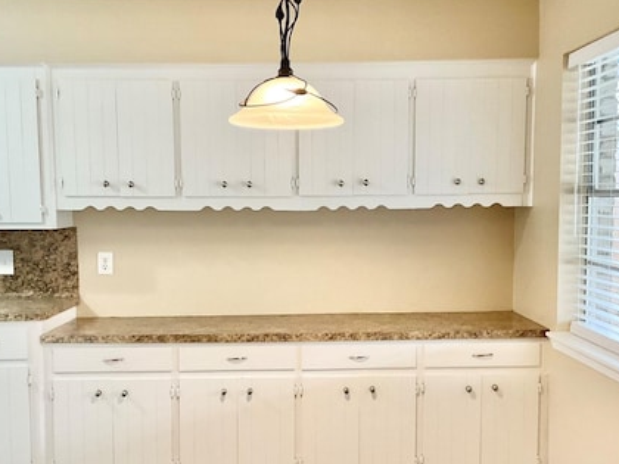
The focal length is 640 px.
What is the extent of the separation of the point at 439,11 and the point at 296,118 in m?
1.58

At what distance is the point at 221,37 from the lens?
3414 millimetres

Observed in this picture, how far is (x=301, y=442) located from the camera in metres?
3.11

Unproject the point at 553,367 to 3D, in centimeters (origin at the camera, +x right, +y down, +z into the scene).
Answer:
(118, 66, 308)

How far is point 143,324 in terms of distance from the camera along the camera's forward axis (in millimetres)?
3333

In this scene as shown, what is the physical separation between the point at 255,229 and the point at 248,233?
1.9 inches

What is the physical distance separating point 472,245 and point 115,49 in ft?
7.18

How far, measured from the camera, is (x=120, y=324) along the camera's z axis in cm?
334

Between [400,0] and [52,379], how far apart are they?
2.59 metres

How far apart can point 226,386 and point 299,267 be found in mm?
835

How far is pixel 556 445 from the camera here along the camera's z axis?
10.0 ft

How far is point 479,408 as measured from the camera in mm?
3137

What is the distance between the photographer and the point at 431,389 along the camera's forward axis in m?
3.13

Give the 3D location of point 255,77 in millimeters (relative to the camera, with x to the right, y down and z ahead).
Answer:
(-271, -776, 3310)

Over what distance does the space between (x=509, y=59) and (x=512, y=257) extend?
42.0 inches

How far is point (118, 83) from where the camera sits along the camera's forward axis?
328 centimetres

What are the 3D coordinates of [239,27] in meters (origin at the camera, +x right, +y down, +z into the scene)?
(-0.36, -1.05, 3.41)

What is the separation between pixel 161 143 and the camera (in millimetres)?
3291
